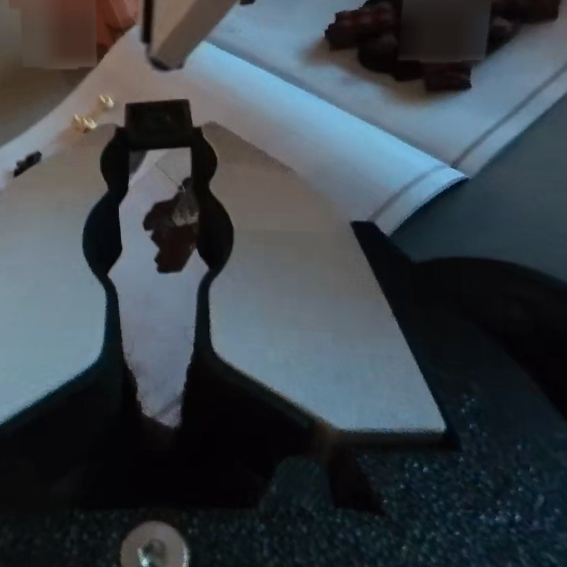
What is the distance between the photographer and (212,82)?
242mm

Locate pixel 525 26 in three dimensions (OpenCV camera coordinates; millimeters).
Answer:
(95, -105, 236)

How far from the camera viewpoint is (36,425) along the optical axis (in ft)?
0.216

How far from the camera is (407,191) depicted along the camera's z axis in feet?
0.646

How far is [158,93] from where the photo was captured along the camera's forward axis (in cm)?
24.7

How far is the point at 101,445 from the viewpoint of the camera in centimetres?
17.4

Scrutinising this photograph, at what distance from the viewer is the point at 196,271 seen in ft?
0.656

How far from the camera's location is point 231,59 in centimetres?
25.0

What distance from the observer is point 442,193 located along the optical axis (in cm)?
20.2

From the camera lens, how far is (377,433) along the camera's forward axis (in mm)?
72
